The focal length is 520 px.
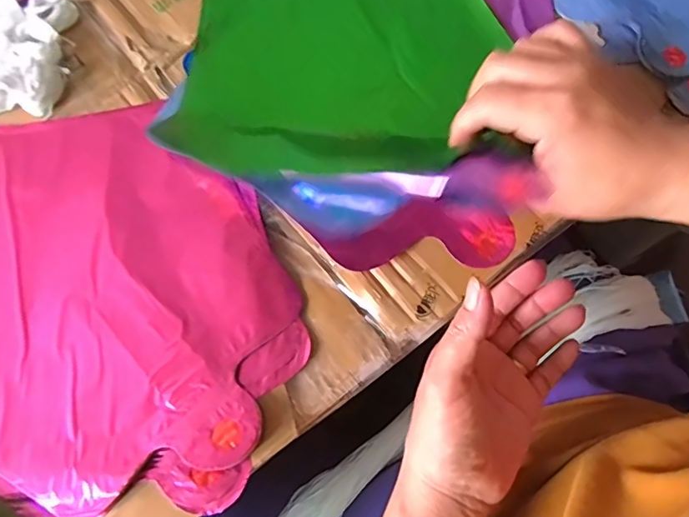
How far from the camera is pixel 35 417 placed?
303mm

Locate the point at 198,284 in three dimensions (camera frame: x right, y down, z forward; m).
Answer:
(-0.081, 0.016, 0.316)

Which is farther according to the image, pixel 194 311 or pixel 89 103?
pixel 89 103

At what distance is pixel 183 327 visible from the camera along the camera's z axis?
1.010ft

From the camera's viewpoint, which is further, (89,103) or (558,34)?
(89,103)

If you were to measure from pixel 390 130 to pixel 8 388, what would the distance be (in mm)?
256

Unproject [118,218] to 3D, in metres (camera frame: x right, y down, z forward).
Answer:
(-0.131, -0.022, 0.339)

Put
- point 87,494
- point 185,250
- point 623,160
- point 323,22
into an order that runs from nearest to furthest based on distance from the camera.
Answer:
1. point 623,160
2. point 87,494
3. point 185,250
4. point 323,22

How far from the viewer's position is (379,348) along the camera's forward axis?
29.8cm

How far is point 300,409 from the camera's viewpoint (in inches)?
11.42

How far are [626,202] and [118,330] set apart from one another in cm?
28.5

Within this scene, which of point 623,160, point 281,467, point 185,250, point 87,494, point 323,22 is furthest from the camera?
point 281,467

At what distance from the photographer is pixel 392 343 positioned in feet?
0.987

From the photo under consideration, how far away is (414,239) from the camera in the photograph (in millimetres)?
312

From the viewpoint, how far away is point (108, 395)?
30.1 centimetres

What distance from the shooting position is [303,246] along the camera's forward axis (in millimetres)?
326

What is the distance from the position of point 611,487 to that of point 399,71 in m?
0.281

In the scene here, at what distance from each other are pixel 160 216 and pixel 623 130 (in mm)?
265

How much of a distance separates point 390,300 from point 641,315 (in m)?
0.307

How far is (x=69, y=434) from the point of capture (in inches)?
11.70

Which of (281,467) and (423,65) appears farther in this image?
(281,467)

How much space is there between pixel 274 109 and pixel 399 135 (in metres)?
0.078

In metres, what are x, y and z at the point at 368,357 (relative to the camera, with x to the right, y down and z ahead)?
(0.014, 0.057, 0.297)
